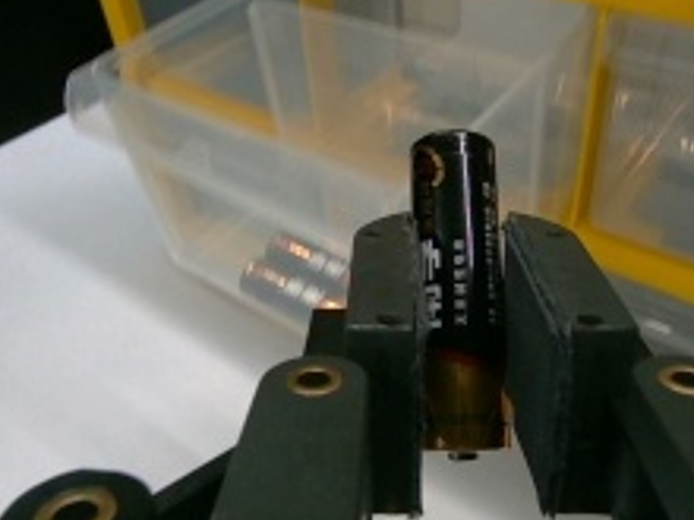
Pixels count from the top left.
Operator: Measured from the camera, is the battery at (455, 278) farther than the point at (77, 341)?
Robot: No
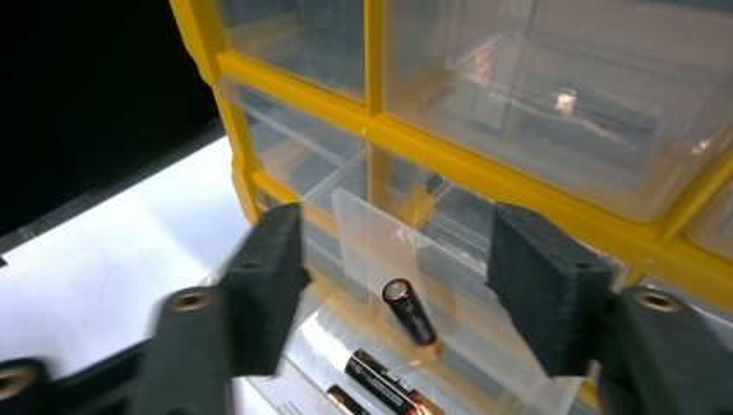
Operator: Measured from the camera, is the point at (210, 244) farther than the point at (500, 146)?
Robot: Yes
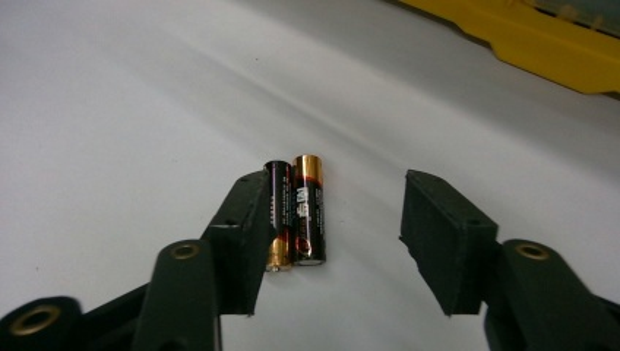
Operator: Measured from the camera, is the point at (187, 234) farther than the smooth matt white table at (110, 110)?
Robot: No
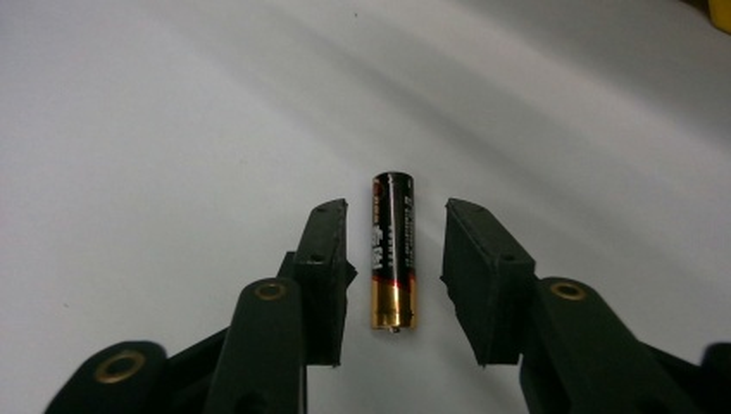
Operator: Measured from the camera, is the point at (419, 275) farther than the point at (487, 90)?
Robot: No
